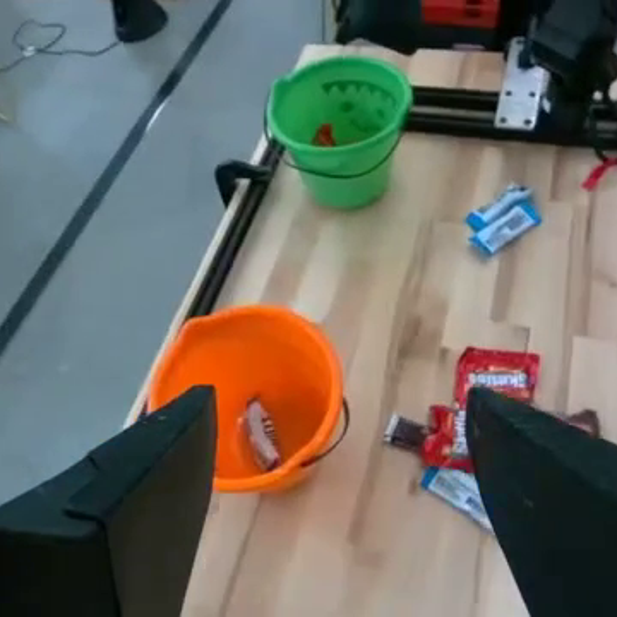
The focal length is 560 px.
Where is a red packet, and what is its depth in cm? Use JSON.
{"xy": [499, 369], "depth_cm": 57.2}
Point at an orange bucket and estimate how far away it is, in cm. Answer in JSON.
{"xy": [251, 350], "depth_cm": 54.7}
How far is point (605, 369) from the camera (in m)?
0.561
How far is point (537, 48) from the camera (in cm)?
64.5
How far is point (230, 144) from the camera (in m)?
2.080
